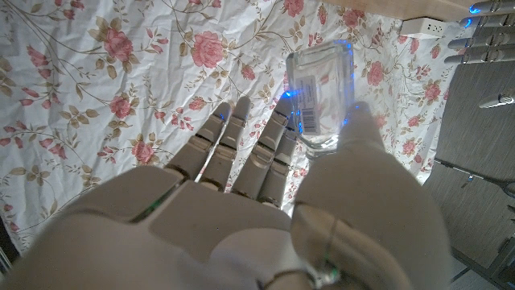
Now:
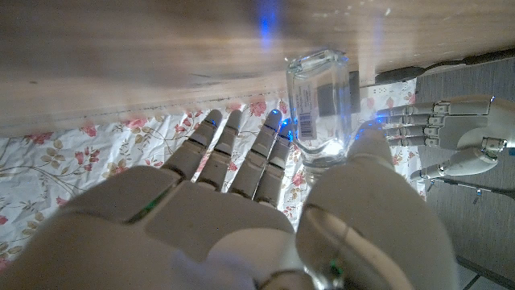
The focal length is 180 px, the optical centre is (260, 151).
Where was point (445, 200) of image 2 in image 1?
[434, 180]
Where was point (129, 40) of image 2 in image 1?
out of view
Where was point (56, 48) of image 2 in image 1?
out of view
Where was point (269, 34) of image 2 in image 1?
out of view
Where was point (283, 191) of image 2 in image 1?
hidden
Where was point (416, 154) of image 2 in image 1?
[439, 118]
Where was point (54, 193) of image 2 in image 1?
[22, 37]
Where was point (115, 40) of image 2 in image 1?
out of view
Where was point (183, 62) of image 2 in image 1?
out of view
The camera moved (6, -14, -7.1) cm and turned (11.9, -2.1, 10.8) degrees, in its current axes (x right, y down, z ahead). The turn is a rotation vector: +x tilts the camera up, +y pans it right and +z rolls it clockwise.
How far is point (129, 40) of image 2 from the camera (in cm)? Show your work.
Same point in image 1: out of view, so can't triangulate
Depth by eye: about 6.9 cm
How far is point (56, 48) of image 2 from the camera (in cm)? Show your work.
Same point in image 1: out of view, so can't triangulate
Depth by eye: about 6.6 cm
